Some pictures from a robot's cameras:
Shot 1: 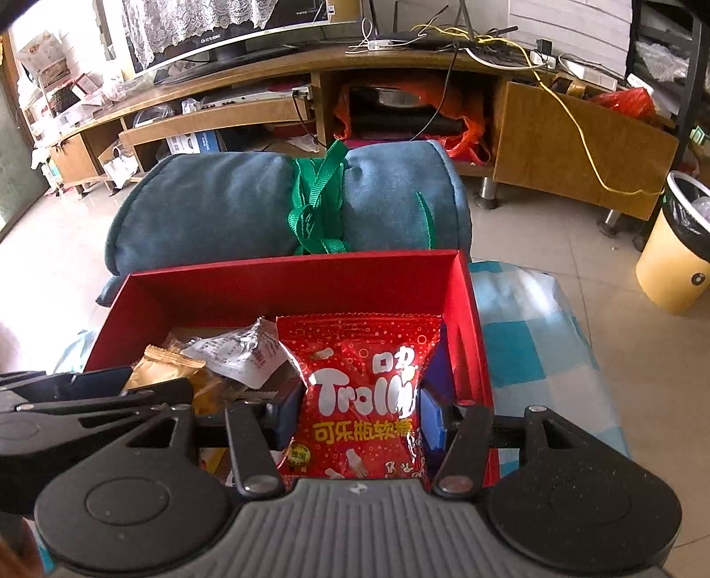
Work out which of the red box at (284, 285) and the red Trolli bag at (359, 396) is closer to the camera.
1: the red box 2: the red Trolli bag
2: the red Trolli bag
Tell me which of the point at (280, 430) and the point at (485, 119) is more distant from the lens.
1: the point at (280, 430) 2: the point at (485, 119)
2: the point at (485, 119)
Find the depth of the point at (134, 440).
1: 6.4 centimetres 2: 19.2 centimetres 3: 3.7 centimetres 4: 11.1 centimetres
1: 6.4 centimetres
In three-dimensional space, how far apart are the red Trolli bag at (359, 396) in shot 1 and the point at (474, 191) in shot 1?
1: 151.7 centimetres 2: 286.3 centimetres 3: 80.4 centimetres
3: 80.4 centimetres
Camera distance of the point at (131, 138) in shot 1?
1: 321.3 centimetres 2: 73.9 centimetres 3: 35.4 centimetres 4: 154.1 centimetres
2: 73.9 centimetres
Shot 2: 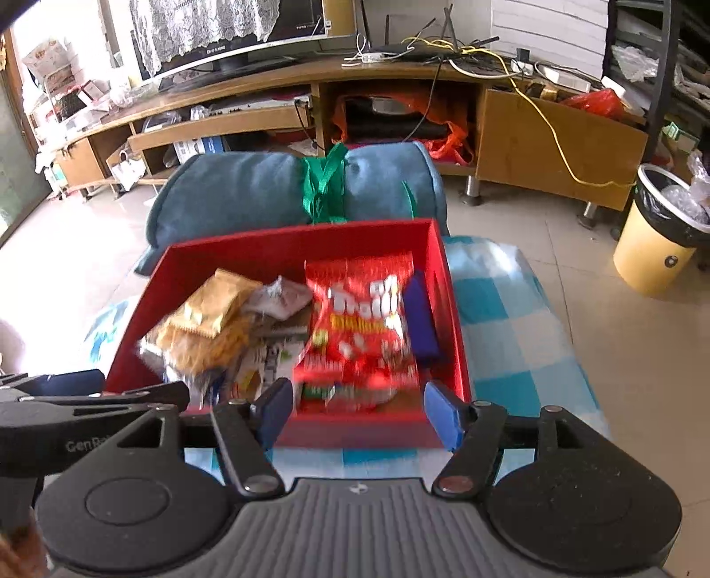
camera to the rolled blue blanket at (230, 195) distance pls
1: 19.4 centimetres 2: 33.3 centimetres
2: 33.3 centimetres
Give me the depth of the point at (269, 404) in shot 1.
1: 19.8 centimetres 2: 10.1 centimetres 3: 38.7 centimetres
2: 10.1 centimetres
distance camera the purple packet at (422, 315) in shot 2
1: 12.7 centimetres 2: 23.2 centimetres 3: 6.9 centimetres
2: 23.2 centimetres
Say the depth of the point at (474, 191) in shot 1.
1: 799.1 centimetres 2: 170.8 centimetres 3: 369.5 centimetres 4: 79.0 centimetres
4: 79.0 centimetres
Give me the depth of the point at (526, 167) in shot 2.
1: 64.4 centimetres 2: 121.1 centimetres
1: 64.4 centimetres
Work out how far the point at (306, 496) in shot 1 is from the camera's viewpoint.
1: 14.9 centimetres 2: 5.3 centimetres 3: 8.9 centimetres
2: 5.3 centimetres
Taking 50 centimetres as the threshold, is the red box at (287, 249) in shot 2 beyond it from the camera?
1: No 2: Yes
1: No
